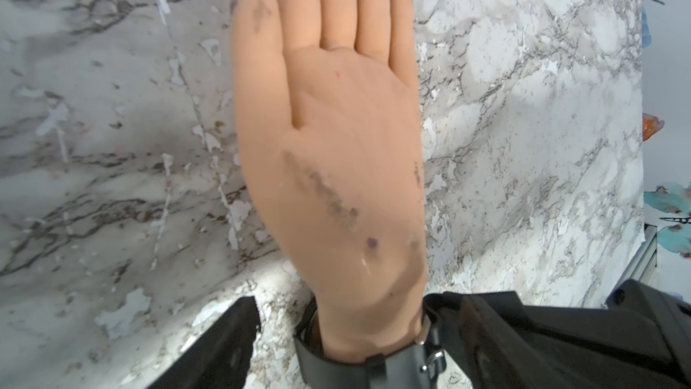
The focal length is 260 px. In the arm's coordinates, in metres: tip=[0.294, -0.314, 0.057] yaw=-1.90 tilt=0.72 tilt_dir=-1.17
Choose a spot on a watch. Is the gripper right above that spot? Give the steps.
Watch: pixel (343, 368)
Going straight down, the gripper lands at: (356, 307)
Gap right in the picture ≈ -0.002 m
Gap up in the picture ≈ -0.024 m
Picture right, in the arm's axes = (cos(yaw), sin(yaw)) = (cos(-1.90), sin(-1.90)) = (-0.323, -0.946)
Picture up, in the arm's axes = (-sin(yaw), cos(yaw)) = (0.946, -0.323)
Move = gap right × picture right + gap up × picture up = -0.002 × (-0.323, -0.946) + (-0.024) × (0.946, -0.323) = (-0.022, 0.010) m
New position = tip + move = (0.294, -0.314) + (-0.022, 0.010) = (0.272, -0.304) m
Distance to move = √((-0.022)² + 0.010²) = 0.024 m
Lined up (within 0.02 m)? 0.024 ≥ 0.02, so no
